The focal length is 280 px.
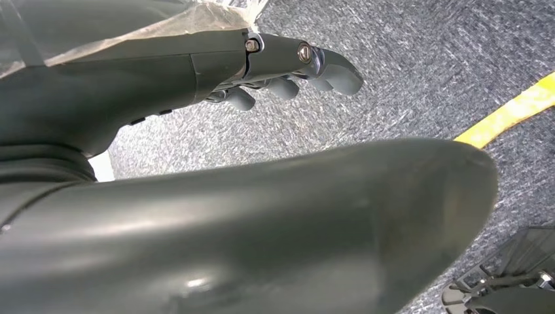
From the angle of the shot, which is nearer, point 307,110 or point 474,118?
point 474,118

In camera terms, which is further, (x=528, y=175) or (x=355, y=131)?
(x=355, y=131)

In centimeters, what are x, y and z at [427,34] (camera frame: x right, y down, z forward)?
(30.6, -24.6, 57.4)

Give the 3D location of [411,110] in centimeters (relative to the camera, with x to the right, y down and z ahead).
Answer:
(28.2, -9.3, 59.4)

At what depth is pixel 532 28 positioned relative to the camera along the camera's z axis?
47.5cm

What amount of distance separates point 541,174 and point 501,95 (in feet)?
0.485

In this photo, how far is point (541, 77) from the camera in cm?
46.6

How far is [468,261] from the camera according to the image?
0.504m

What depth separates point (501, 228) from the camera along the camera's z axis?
0.481 m

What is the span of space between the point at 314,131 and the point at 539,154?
460 mm

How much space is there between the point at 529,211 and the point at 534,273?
0.314 ft

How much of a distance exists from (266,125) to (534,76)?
64.6 centimetres

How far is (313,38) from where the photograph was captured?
0.761m

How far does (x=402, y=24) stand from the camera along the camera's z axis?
1.986 feet

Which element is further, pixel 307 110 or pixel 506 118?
pixel 307 110

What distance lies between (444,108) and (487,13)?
7.17 inches

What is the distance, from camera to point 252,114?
94.4cm

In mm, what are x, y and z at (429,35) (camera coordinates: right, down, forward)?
(308, -243, 571)

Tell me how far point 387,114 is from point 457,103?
0.448 feet

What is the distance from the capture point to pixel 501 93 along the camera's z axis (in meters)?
0.496

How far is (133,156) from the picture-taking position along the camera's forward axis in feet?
5.058
